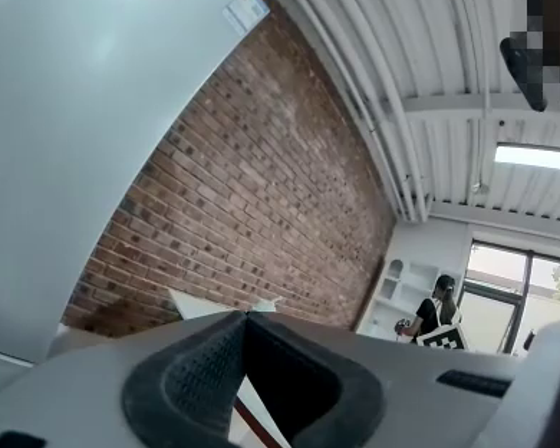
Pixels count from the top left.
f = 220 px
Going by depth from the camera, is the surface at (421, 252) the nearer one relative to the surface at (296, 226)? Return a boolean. False
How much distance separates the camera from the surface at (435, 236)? I'd estimate 9.5 feet.
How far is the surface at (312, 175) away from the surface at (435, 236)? Looks like 8.1 feet.
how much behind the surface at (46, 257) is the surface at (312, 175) Roughly 4.5 feet.
